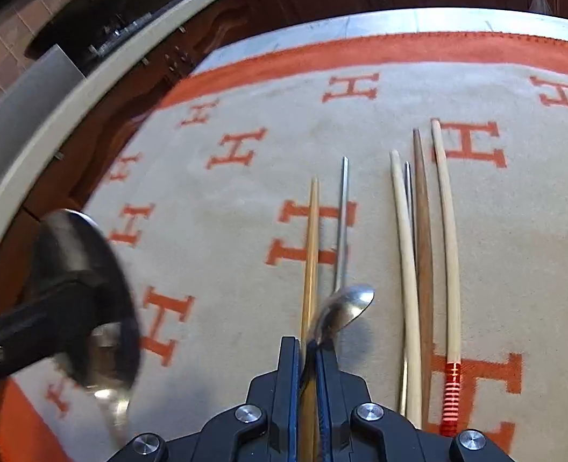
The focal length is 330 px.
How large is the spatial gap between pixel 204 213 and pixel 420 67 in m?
0.215

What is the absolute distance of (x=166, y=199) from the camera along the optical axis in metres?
0.267

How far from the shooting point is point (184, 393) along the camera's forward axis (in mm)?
155

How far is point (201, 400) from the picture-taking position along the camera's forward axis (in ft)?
0.489

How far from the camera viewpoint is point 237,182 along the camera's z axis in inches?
9.38

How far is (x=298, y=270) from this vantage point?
0.172 m

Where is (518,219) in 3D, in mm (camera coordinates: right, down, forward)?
(118, -9, 136)

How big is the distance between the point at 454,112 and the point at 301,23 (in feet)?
2.728

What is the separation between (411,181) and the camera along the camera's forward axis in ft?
0.581

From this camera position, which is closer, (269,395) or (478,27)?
(269,395)

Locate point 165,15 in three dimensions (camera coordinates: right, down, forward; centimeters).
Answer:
(-23.8, -43.2, 52.4)

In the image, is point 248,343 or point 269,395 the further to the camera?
point 248,343

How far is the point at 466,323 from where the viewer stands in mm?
121

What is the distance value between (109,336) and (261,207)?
133mm

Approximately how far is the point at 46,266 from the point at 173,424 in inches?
4.21

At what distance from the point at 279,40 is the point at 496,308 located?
17.21 inches

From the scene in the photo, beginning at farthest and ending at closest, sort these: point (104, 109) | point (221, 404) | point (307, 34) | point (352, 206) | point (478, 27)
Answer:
point (104, 109), point (307, 34), point (478, 27), point (352, 206), point (221, 404)

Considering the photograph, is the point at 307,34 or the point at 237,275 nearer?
the point at 237,275

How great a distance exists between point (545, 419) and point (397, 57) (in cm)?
29.9

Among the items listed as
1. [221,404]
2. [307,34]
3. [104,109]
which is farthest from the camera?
[104,109]

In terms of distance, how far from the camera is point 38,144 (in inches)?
14.05

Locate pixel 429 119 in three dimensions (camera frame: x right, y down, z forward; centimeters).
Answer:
(9.7, -7.8, 20.0)

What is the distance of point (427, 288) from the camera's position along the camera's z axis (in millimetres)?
133
